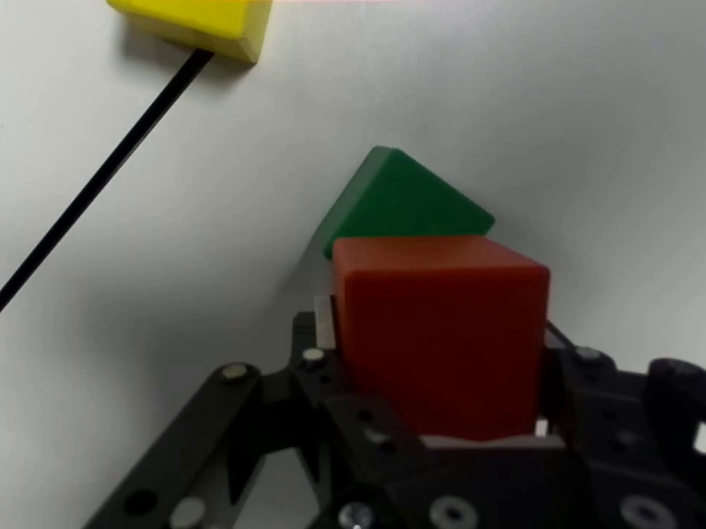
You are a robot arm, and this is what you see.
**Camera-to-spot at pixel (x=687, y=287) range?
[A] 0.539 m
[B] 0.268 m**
[B] 0.268 m

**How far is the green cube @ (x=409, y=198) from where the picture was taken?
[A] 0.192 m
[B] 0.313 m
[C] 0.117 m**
[A] 0.192 m

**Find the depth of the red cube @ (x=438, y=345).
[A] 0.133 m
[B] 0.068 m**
[A] 0.133 m

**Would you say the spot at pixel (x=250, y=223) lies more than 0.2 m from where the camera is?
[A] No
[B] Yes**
[B] Yes

